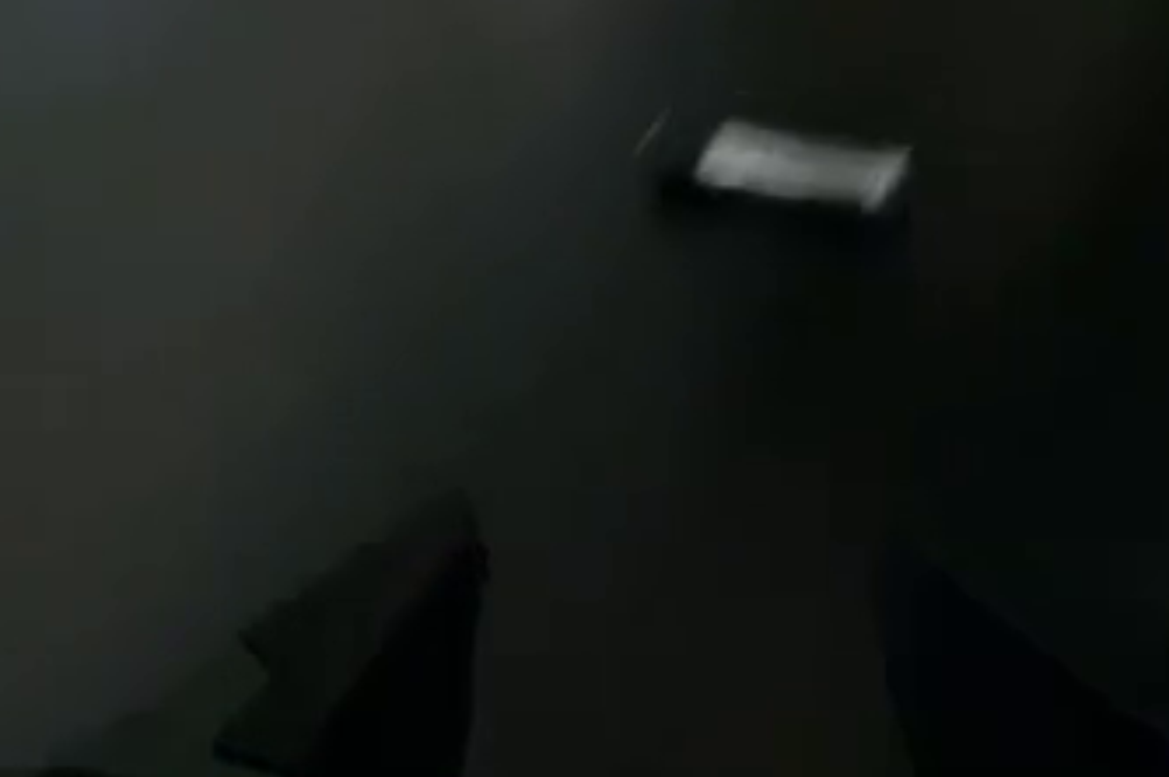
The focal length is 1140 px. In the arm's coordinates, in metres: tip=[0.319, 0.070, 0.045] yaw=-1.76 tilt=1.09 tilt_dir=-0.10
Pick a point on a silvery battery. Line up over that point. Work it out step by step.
Silvery battery: pixel (796, 166)
Going straight down, the gripper lands at: (700, 746)
Offset right in the image ≈ 0.026 m
Offset up in the image ≈ 0.100 m
Image right, in the arm's axes = (cos(yaw), sin(yaw)) = (cos(-1.76), sin(-1.76)) = (-0.188, -0.982)
Image up, in the arm's axes = (-sin(yaw), cos(yaw)) = (0.982, -0.188)
Move = offset right * image right + offset up * image up = 0.026 * (-0.188, -0.982) + 0.100 * (0.982, -0.188) = (0.093, -0.044) m
Goal = tip + move = (0.319, 0.070) + (0.093, -0.044) = (0.412, 0.026) m
Length of the move = sqrt(0.093^2 + (-0.044)^2) = 0.103 m
Lined up before the move (within 0.02 m)? 0.103 >= 0.02, so no
